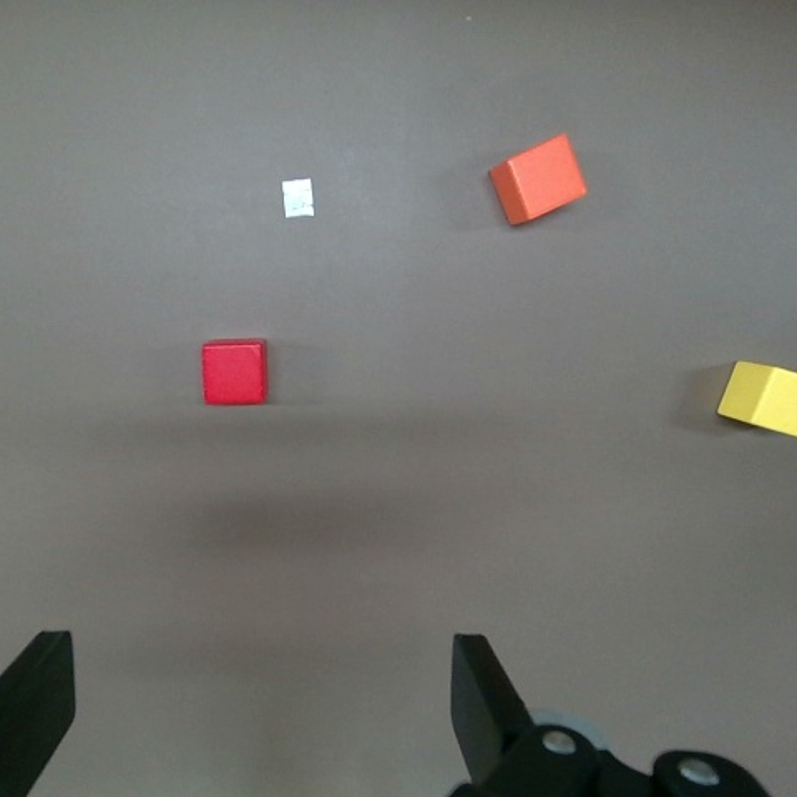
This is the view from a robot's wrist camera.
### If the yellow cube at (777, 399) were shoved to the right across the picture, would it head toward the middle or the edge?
the edge

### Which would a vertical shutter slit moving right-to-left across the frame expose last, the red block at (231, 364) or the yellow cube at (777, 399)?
the red block

